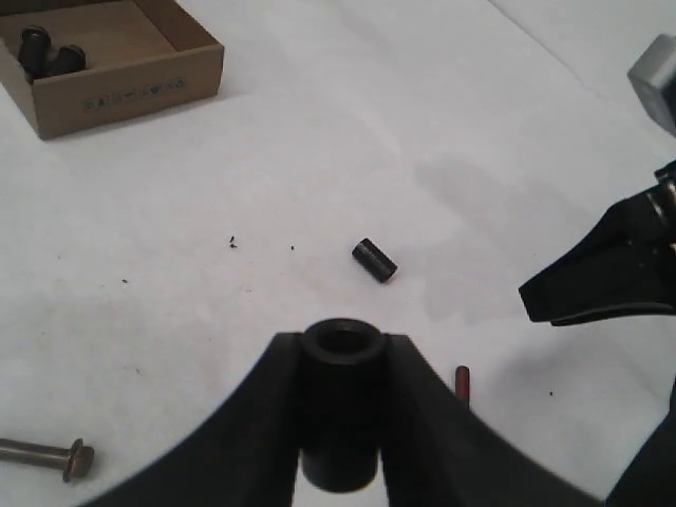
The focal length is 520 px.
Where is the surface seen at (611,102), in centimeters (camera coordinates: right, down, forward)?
(35.0, -16.4, 67.6)

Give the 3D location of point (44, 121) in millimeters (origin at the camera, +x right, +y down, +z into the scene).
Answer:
(-198, -73, 354)

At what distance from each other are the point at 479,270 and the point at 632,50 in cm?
41.0

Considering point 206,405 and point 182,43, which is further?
point 182,43

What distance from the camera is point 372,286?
0.38 meters

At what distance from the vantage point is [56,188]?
348 mm

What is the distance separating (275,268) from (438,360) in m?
0.13

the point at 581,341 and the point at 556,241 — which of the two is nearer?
the point at 581,341

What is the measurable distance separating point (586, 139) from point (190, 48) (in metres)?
0.44

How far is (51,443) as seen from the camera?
262mm

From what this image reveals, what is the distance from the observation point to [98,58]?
0.43m

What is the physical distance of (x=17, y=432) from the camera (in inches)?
10.24

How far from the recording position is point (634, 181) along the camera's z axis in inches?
22.98

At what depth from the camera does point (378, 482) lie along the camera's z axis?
30.2cm

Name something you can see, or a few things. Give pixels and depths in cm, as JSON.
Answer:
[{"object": "black sleeve", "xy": [338, 424], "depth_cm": 10.4}]

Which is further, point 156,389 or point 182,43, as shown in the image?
point 182,43

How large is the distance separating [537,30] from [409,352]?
0.72 meters

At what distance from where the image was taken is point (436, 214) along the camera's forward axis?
0.45m
